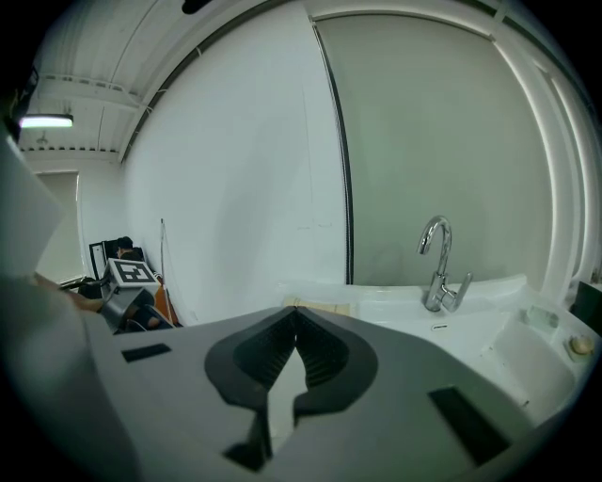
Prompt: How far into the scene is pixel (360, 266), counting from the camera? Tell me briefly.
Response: 23.6 in or so.

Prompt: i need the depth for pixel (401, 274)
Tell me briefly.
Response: Looks like 21.1 in.

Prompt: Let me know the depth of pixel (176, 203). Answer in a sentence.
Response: I'd estimate 28.3 in.

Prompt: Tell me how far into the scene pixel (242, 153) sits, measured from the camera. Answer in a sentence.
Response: Pixel (242, 153) sits about 19.4 in away.

